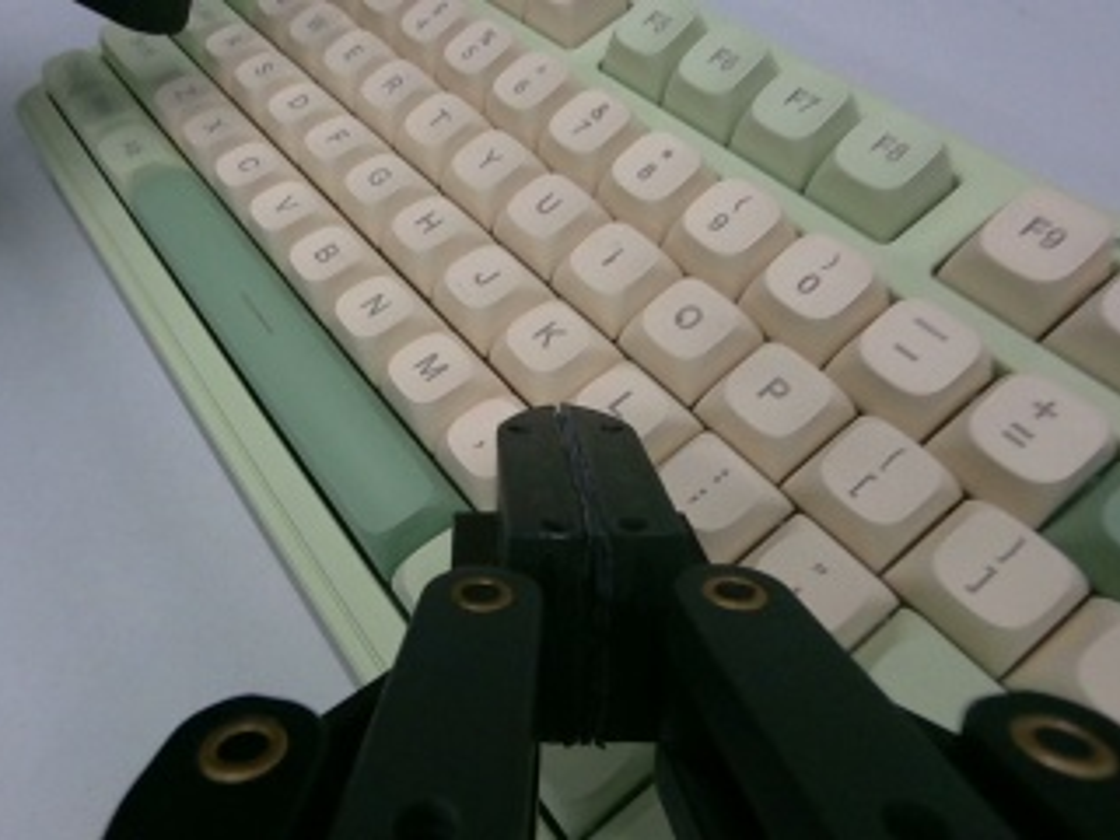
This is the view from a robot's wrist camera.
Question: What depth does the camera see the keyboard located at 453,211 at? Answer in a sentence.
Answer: The keyboard located at 453,211 lies at roughly 15 centimeters from the camera.

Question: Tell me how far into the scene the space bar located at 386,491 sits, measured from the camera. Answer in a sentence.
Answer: The space bar located at 386,491 appears at a camera distance of 12 centimeters.

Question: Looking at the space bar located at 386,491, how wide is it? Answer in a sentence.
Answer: The real width of the space bar located at 386,491 is roughly 2 centimeters.

